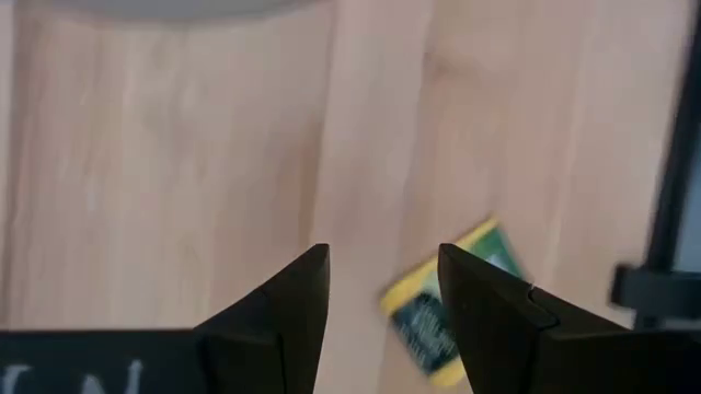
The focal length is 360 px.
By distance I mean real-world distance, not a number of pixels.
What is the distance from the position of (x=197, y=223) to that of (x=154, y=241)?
21 mm

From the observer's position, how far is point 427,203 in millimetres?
187

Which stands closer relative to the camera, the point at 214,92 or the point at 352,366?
the point at 214,92

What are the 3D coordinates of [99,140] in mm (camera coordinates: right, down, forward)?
(-116, -27, 161)

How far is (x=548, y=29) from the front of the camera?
18.9cm

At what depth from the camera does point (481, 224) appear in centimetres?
19.2

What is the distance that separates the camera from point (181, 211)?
6.64 inches

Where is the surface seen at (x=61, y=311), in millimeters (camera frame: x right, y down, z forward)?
(-137, 52, 165)

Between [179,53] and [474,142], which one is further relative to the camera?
[474,142]

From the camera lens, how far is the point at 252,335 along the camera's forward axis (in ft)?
0.187

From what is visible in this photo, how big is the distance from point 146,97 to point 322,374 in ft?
0.533

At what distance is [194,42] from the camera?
0.163 meters

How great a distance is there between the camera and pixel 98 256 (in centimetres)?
16.5

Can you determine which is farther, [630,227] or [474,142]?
[630,227]

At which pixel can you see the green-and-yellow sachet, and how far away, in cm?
(422,326), 18.6 cm

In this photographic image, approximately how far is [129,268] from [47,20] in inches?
4.54

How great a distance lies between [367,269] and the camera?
7.30 inches

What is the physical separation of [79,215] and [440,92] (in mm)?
184
